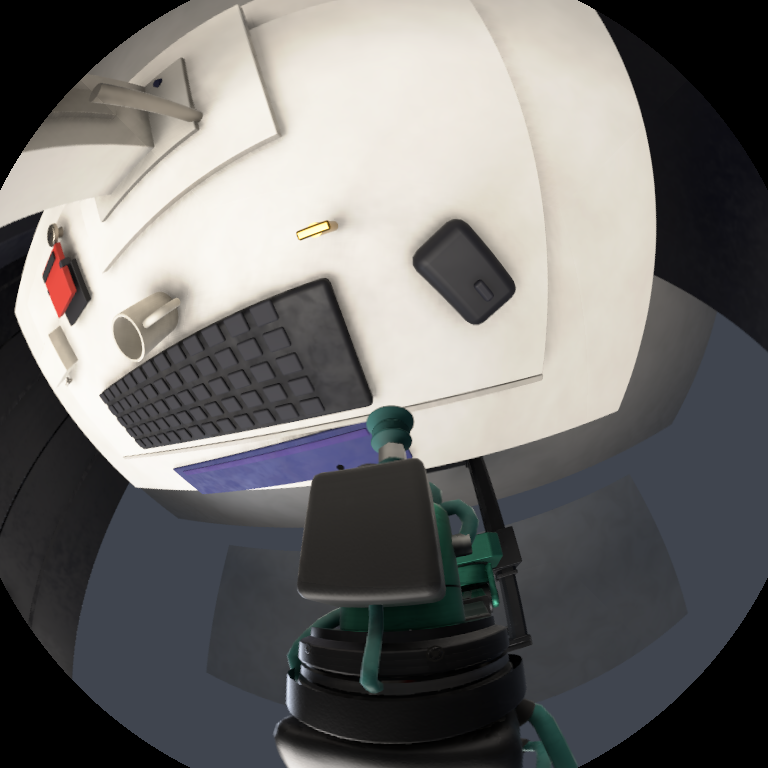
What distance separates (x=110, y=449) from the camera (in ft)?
1.732

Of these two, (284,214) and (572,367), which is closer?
(284,214)

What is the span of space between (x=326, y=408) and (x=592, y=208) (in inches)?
18.83

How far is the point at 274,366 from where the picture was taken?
0.305 meters

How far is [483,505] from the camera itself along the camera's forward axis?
1037 mm

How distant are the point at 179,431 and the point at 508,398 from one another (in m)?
0.599

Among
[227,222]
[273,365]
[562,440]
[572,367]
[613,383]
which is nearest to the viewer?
[227,222]

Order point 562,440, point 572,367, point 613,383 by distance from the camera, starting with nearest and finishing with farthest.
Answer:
point 572,367, point 613,383, point 562,440

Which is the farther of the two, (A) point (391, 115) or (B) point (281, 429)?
(B) point (281, 429)

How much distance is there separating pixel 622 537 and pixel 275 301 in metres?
4.018

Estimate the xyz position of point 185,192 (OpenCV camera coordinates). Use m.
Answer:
(-0.227, -0.219, 0.175)

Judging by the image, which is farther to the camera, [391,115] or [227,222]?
[227,222]

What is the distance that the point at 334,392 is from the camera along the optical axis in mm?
332

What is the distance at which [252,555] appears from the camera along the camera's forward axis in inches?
120.42

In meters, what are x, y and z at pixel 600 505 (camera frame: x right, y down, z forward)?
(2.859, 1.605, 2.307)

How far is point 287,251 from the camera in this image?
243 millimetres

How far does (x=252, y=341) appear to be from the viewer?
27.6 cm

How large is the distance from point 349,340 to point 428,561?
27.0cm

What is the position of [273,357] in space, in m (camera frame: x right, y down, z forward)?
(-0.135, -0.032, 0.297)

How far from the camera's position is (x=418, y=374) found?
0.345 metres

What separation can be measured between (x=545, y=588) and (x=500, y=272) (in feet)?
11.023

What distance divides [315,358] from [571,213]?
39.1cm

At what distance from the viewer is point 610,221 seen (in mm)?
221
